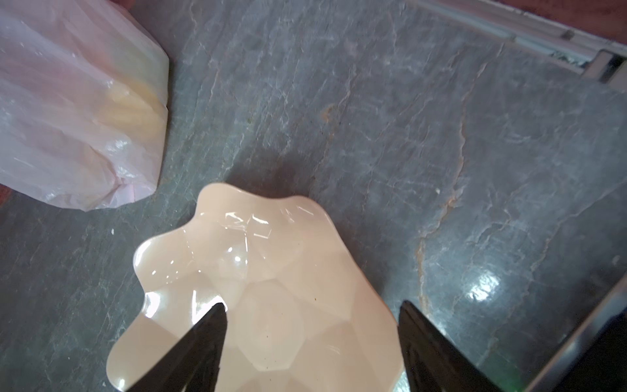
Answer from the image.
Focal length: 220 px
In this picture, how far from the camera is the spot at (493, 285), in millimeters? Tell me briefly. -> The camera sees the spot at (493, 285) at a depth of 176 millimeters.
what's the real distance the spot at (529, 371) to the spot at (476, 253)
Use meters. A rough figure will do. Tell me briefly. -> The spot at (476, 253) lies at a distance from the spot at (529, 371) of about 0.09 meters.
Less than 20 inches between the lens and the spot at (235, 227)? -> yes
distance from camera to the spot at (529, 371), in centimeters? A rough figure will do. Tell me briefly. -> Measured from the camera, the spot at (529, 371) is 17 centimeters away.
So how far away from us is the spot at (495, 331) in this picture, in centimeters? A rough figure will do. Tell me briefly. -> From the lens, the spot at (495, 331) is about 17 centimeters away.
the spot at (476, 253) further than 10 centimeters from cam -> yes
